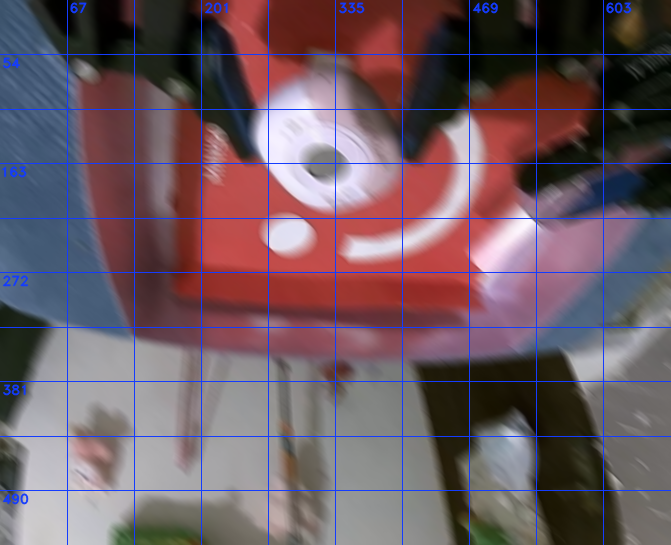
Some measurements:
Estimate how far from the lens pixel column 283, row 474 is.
101.5 centimeters

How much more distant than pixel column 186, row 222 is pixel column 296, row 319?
3.5 centimeters

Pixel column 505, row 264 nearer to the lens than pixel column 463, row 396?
Yes

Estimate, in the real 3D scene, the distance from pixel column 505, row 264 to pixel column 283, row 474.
108.2 centimeters

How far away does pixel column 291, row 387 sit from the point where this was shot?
138.6 centimeters

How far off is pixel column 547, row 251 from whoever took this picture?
25.1 centimeters

